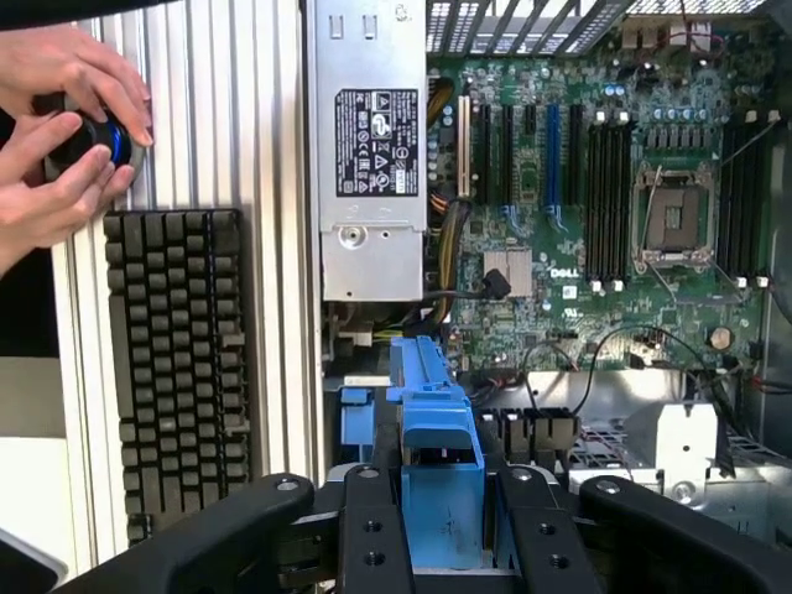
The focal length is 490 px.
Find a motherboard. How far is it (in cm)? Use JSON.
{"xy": [594, 186], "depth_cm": 44.6}
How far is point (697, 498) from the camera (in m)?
0.395
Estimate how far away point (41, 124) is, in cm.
40.4
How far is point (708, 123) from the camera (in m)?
0.444
